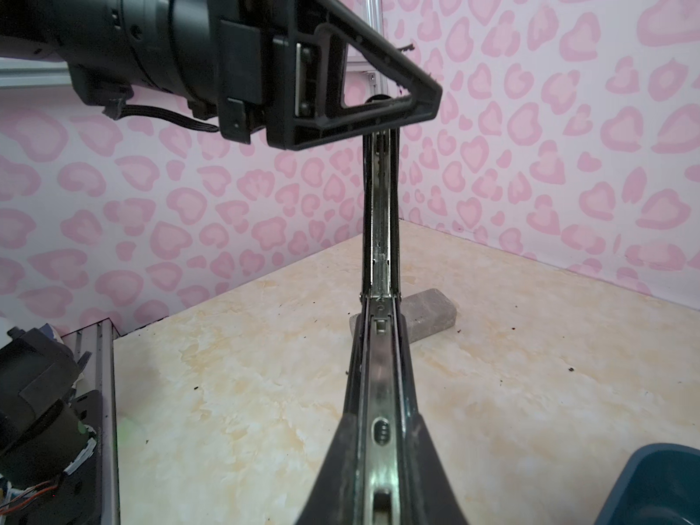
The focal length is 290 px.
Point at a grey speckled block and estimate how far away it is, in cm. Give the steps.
Pixel: (429, 312)
Endpoints: (420, 291), (435, 333)
Size in pixels = sqrt((435 - 420)^2 + (333 - 291)^2) = 45 px
True size ≈ 6.8 cm
Depth = focal length * true size / size in pixels = 290 * 6.8 / 45 = 43.8 cm
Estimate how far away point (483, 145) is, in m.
0.66
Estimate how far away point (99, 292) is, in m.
0.56
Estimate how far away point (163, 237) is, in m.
0.61
